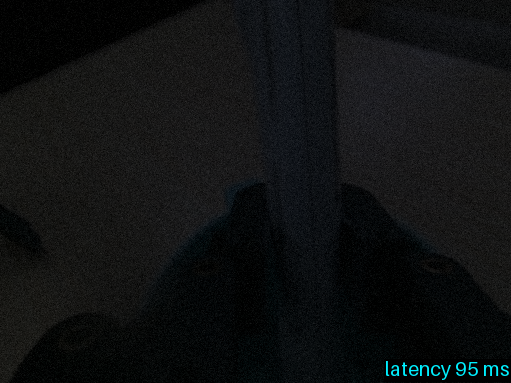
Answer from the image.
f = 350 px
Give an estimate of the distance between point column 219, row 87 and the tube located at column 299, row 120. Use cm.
33cm
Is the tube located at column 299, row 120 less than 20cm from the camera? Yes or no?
yes
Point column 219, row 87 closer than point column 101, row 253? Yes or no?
no
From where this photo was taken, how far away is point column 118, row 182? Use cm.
30cm
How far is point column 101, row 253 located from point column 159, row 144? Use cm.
12cm
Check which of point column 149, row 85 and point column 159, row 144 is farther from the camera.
point column 149, row 85
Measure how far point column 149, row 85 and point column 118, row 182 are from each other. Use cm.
17cm
